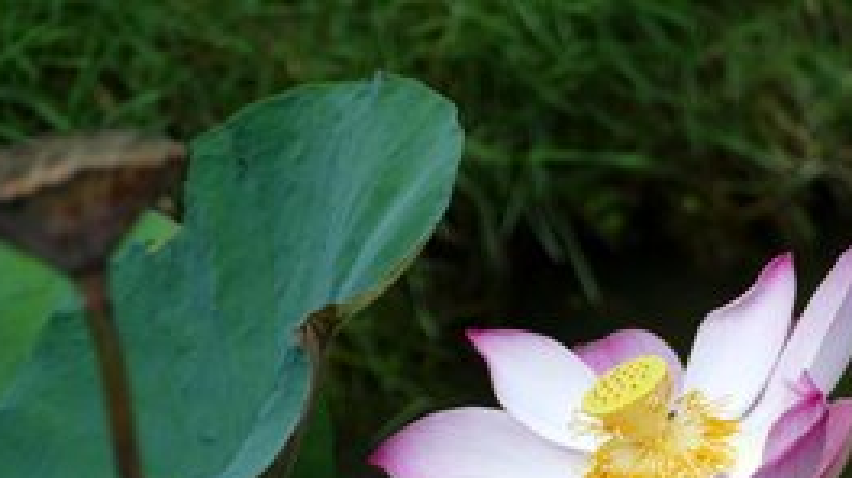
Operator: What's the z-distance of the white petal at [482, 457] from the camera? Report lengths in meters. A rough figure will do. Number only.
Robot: 1.8
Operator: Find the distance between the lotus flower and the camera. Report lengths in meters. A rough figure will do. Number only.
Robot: 1.8
